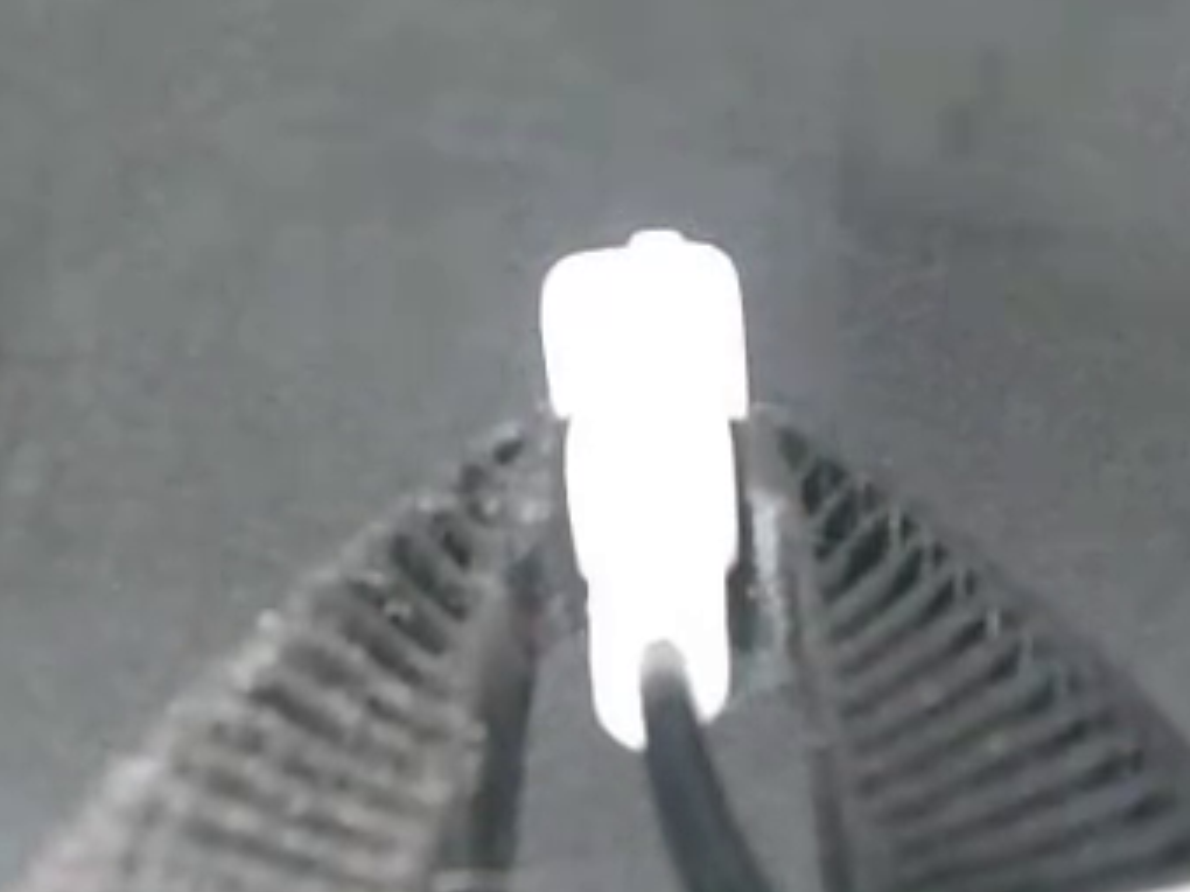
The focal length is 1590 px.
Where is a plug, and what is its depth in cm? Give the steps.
Location: (649, 449)
Endpoints: (568, 498), (735, 481)
Size in the image = sqrt((735 - 568)**2 + (498 - 481)**2) = 168 px
Real size ~ 1.3 cm
Distance = focal length * real size / size in the image = 1590 * 1.3 / 168 = 12.3 cm
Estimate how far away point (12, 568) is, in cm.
15.6
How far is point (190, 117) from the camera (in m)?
0.150
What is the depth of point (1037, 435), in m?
0.165
